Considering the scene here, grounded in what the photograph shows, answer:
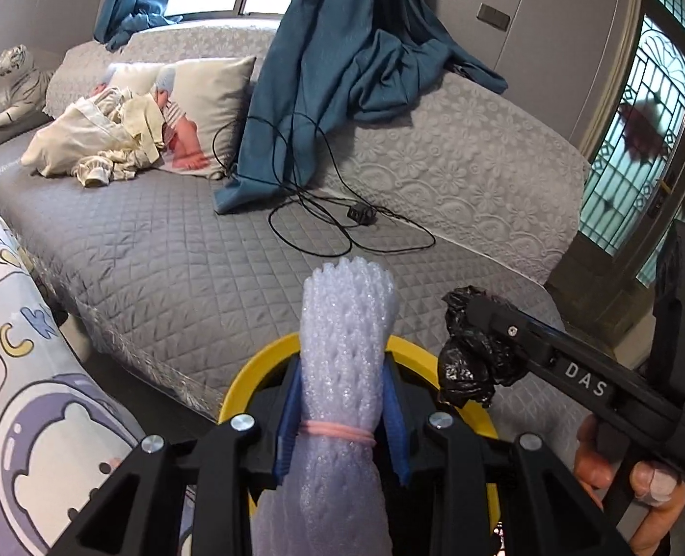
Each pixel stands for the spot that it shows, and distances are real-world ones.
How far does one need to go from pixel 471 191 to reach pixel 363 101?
1.251 ft

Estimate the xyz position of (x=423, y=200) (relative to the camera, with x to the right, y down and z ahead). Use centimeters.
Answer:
(22.6, -21.7, 80.4)

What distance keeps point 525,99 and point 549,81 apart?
0.486ft

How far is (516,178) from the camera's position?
722mm

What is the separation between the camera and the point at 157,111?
0.668m

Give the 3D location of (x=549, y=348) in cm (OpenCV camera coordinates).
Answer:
(9.0, 3.0, 10.5)

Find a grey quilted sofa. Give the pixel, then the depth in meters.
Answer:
[184,262], 0.458 meters

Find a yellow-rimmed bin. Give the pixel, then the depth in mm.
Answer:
(263, 369), 247 mm

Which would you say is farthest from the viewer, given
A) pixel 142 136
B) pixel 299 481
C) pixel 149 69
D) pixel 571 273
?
pixel 571 273

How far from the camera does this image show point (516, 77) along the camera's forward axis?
80.7 cm

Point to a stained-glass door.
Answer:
[645,144]

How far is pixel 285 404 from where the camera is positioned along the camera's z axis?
8.5cm

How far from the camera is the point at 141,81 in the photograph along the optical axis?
70.6cm

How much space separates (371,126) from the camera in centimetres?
74.8

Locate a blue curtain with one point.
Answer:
[341, 80]

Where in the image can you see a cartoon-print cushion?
[13,399]

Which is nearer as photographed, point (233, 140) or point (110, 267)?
point (110, 267)

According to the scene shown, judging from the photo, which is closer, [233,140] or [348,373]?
[348,373]

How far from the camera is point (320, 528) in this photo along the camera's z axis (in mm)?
69

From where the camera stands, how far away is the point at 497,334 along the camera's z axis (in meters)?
0.151

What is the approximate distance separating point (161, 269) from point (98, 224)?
231mm

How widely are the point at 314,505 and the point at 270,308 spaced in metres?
0.380

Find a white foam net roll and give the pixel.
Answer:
(346, 350)
